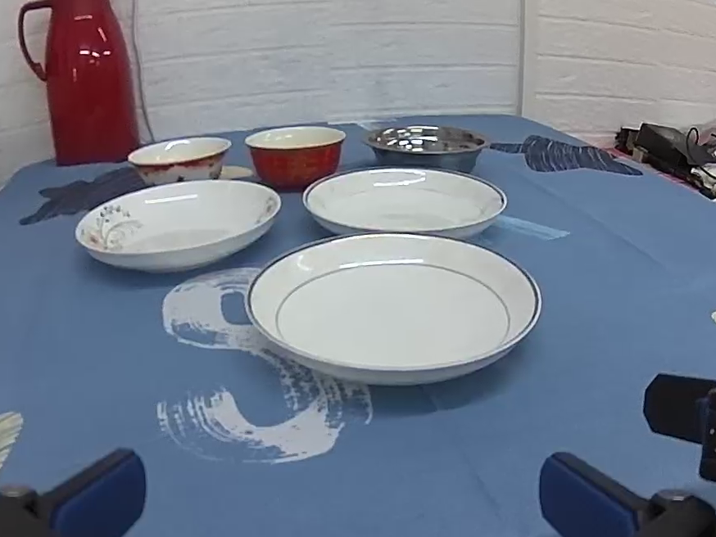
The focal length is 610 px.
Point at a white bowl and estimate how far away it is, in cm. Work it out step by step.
Location: (387, 198)
Edge pixels: (303, 197), (505, 206)
Apparent size = √((505 − 303)² + (206 − 197)²) = 202 px
Actual size ≈ 17.9 cm
Depth = focal length × actual size ÷ apparent size = 610 × 17.9 ÷ 202 = 54.1 cm
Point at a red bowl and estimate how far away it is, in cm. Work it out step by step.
Location: (291, 157)
Edge pixels: (253, 160), (340, 155)
Apparent size = √((340 − 253)² + (160 − 155)²) = 87 px
Actual size ≈ 9.1 cm
Depth = focal length × actual size ÷ apparent size = 610 × 9.1 ÷ 87 = 63.8 cm
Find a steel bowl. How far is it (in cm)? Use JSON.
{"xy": [410, 154], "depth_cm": 61.1}
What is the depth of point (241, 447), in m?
0.29
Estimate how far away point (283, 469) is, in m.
0.28
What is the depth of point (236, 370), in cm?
35.2
